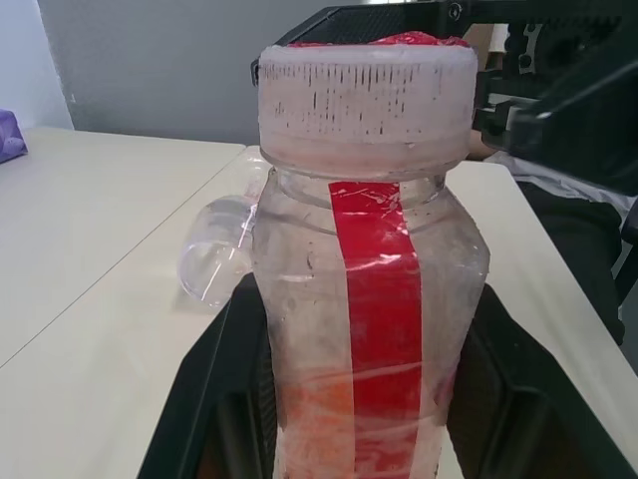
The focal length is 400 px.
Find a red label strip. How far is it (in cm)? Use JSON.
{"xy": [384, 299], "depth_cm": 5.9}
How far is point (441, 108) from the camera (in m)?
0.058
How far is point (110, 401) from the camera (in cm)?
22.4
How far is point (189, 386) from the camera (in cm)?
5.9
